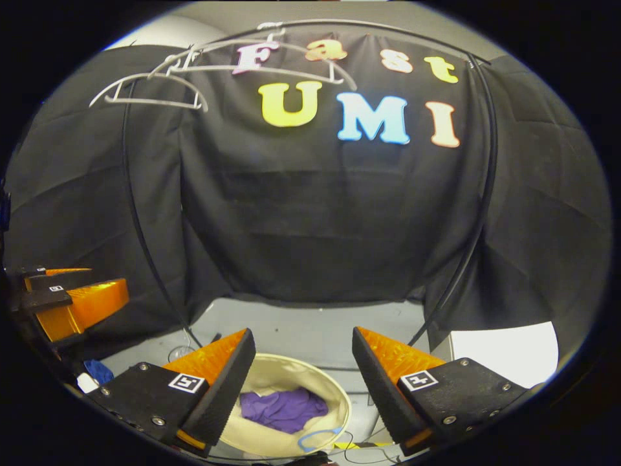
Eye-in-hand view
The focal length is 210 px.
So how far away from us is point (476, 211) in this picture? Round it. Somewhere near 33 in.
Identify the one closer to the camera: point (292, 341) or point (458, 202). Point (458, 202) is nearer.
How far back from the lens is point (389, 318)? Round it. Approximately 50 in.
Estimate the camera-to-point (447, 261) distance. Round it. It's 42 in away.
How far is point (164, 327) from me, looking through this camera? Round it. Somewhere near 40 in.
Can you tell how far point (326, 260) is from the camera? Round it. It's about 48 in away.
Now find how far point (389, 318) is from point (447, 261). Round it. Around 23 in, point to point.
